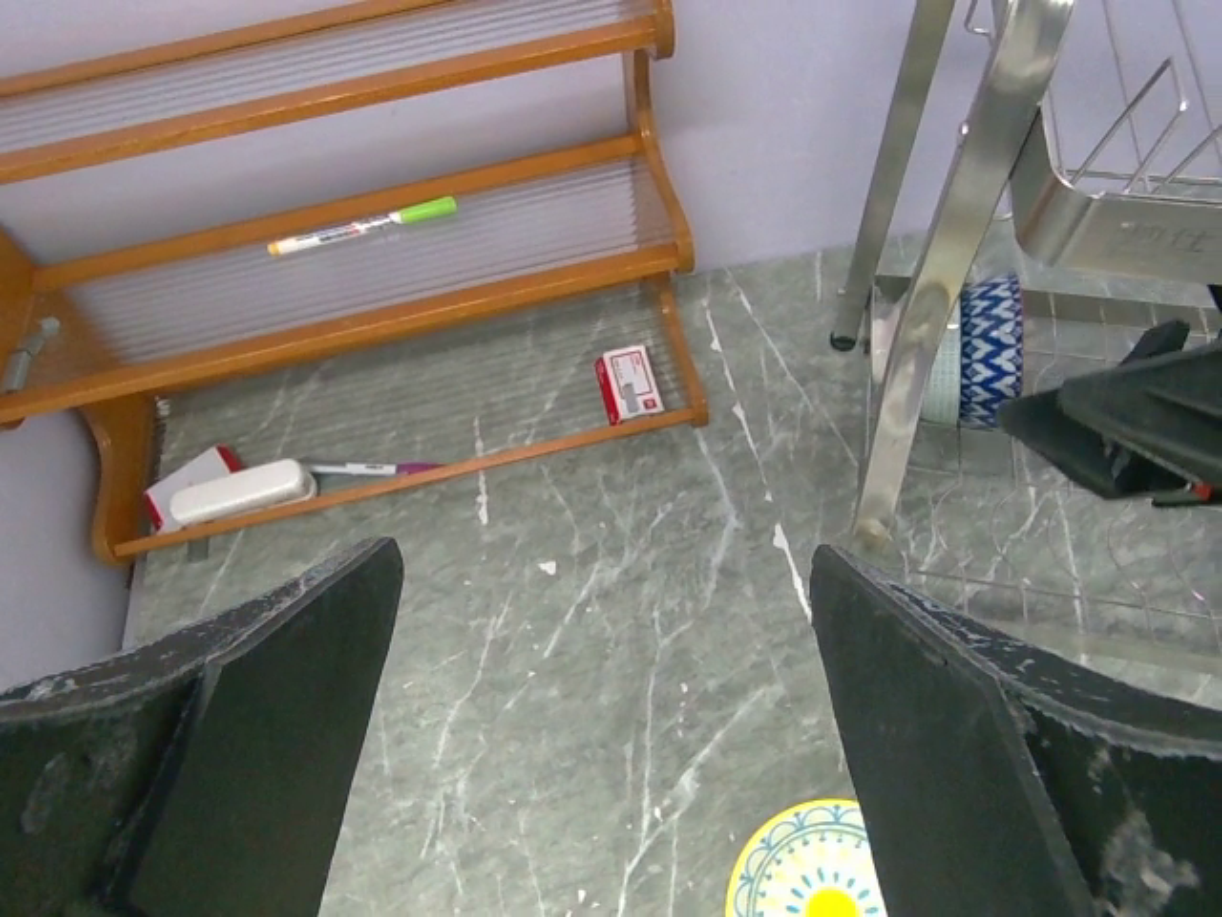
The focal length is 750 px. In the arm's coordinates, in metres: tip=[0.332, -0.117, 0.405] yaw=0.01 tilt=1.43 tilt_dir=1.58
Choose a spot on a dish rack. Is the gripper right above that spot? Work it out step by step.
Dish rack: at (1096, 106)
Where the gripper would land: (649, 815)
Gap right in the image ~ 0.160 m
Gap up in the image ~ 0.170 m
Image right, in the arm's axes = (cos(yaw), sin(yaw)) = (cos(0.01), sin(0.01)) = (1.000, 0.010)
Image up, in the arm's axes = (-sin(yaw), cos(yaw)) = (-0.010, 1.000)
Move = gap right * image right + gap up * image up = 0.160 * (1.000, 0.010) + 0.170 * (-0.010, 1.000) = (0.158, 0.172) m
Goal = tip + move = (0.332, -0.117) + (0.158, 0.172) = (0.490, 0.055) m
Length of the move = sqrt(0.158**2 + 0.172**2) = 0.234 m
Lined up (within 0.02 m)? 0.234 >= 0.02, so no
